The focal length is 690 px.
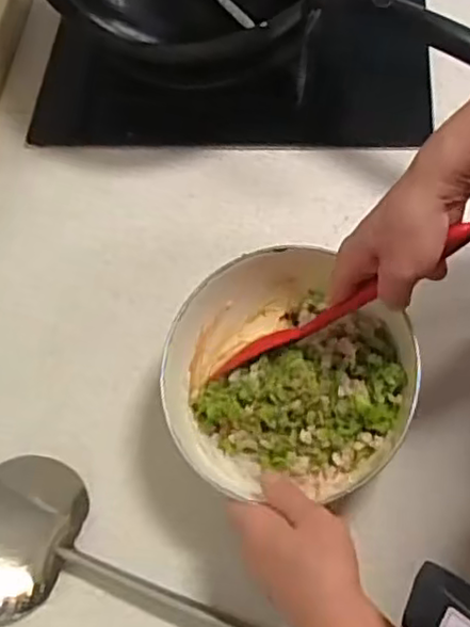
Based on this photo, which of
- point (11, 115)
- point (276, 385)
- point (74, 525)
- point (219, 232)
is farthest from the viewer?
point (11, 115)

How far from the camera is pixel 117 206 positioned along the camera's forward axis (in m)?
0.727

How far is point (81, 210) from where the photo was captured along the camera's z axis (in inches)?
28.61

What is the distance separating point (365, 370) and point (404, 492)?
10.8cm

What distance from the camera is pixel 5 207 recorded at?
0.730 metres

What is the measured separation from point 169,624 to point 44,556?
0.373 feet

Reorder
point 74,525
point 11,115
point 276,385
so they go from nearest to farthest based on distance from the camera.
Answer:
point 276,385, point 74,525, point 11,115

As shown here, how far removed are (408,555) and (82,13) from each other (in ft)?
1.820

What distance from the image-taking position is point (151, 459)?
63.9cm

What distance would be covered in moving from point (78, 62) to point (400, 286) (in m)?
0.415

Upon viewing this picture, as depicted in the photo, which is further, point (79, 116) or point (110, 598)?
point (79, 116)

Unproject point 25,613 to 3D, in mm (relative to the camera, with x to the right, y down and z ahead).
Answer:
(-157, 223, 602)

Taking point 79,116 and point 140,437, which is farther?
point 79,116

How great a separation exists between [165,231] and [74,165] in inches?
5.05

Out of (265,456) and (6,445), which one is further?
(6,445)

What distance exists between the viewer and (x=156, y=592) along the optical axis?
0.588 metres

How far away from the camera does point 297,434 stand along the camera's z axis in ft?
1.824

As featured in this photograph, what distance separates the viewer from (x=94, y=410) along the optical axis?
65.5 centimetres

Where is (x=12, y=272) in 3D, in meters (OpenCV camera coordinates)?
(-0.213, -0.044, 0.698)

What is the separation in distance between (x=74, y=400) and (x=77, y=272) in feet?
0.402

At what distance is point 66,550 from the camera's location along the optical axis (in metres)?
0.605

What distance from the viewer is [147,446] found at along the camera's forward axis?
64.2 centimetres

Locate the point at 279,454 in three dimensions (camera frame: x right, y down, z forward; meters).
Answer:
(0.037, 0.105, 0.560)
